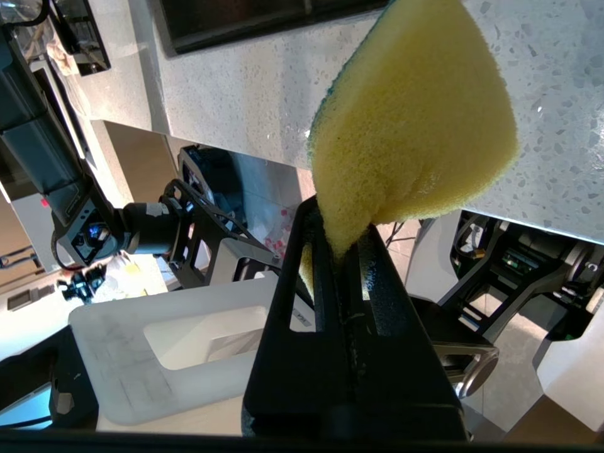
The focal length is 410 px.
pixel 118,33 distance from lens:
24.3 in.
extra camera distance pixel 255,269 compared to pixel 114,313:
7.6 in.
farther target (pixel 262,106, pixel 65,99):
Pixel 65,99.
